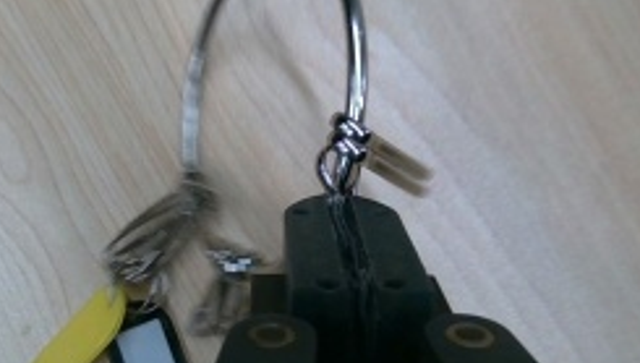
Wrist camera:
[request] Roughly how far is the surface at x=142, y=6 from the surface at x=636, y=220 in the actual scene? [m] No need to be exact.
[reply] 0.17 m
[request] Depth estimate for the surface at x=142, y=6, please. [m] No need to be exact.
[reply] 0.18 m
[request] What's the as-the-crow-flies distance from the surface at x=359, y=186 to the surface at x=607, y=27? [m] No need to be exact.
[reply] 0.09 m
